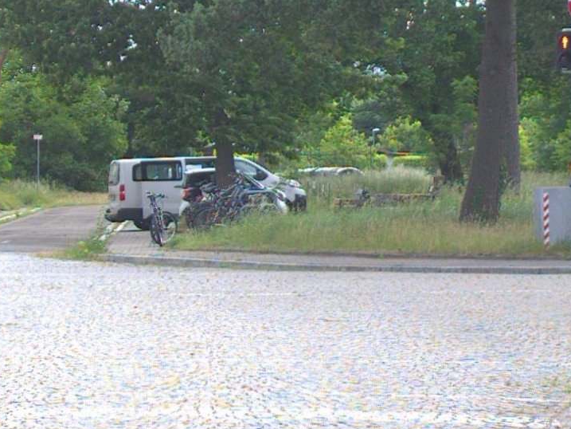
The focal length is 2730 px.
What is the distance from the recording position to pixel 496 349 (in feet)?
73.8

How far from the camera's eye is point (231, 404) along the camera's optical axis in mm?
17186

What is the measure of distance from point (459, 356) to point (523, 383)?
218 centimetres

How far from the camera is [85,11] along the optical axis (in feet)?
203

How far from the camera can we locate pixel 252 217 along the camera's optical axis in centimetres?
5480

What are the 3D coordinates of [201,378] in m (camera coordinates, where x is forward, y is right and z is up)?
(19.22, -0.59, -1.15)

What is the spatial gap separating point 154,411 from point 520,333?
26.6 feet

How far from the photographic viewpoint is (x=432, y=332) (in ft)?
80.3

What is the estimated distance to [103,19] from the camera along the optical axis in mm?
61252

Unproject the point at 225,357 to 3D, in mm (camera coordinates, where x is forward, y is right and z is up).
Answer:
(21088, -462, -1097)

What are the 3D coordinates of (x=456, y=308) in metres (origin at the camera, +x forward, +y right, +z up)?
(28.55, 1.79, -0.98)

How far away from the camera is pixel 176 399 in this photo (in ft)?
57.2

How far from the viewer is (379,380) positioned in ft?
62.8

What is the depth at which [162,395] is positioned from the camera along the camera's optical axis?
17835 mm
